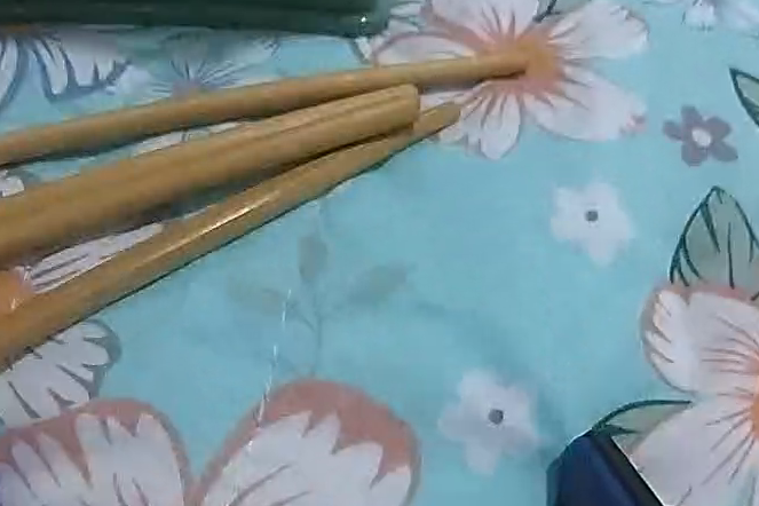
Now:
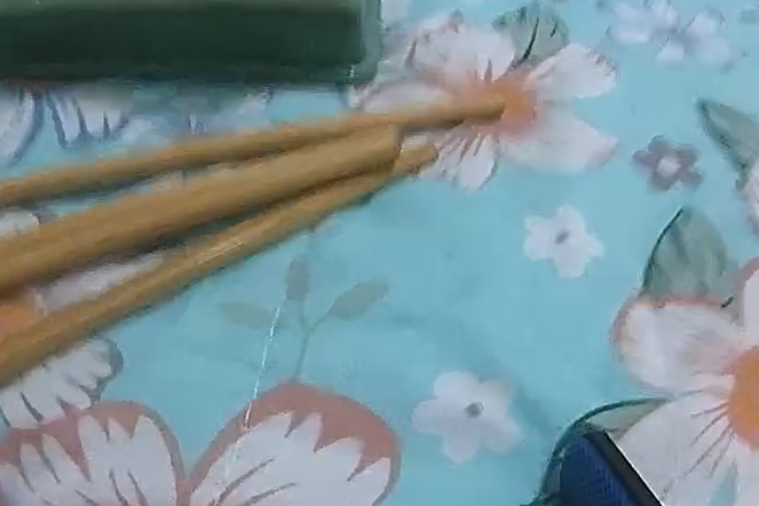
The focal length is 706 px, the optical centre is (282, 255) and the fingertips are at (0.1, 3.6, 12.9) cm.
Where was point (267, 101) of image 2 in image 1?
[273, 50]
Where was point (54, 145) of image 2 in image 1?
[39, 98]
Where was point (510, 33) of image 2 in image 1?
out of view
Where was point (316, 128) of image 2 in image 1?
[327, 83]
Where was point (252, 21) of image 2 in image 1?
out of view
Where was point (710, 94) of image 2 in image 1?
[742, 63]
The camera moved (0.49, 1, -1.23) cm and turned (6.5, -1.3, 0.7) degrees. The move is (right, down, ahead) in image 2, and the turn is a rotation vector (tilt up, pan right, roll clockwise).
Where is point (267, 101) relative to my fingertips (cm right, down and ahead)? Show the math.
Same point in image 1: (273, 50)
Lens distortion: small
With the camera's turn undone = (273, 50) rotated by (-6.5, 1.3, -0.7) degrees = (287, 134)
Parallax in y = 134 - 101 = 33 px
Pixels from centre = 134 - 255 = -121 px
Depth = (focal length · move down - pixels from centre · move ahead) / parallax = (706 · 1 - (-121) · (-1.23)) / 33 = (706 - 148.83) / 33 = 557.17 / 33 = 16.9 cm
Right of the camera = (x - centre x) · depth / focal length = (267 - 282) · 16.9 / 706 = -0.4 cm
Down from the camera = (y - centre y) · depth / focal length = (101 - 255) · 16.9 / 706 = -3.7 cm
Offset = (right, down, depth) - fingertips = (-0.4, -3.7, 16.9) - (0.1, 3.6, 12.9) = (-0.5, -7.3, 4.0) cm
Between the fingers? no
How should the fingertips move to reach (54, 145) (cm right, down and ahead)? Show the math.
Same point in image 1: (39, 98)
Lens distortion: too large to triangulate
Depth ≈ 17.0 cm
Right of the camera ≈ -5.8 cm
Down from the camera ≈ -2.8 cm
Offset = (right, down, depth) - fingertips = (-5.8, -2.8, 17.0) - (0.1, 3.6, 12.9) = (-5.9, -6.4, 4.1) cm
Between the fingers? no
